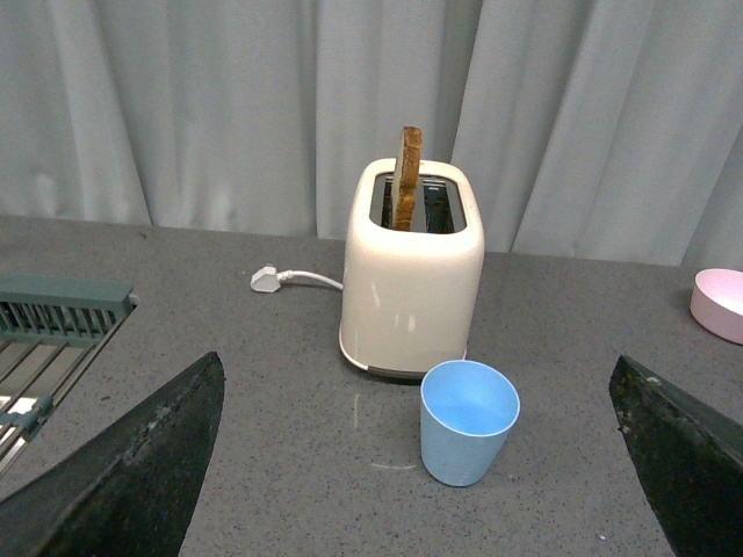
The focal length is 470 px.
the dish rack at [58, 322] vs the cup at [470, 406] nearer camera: the cup
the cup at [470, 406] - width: 7 centimeters
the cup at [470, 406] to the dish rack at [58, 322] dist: 54 centimeters
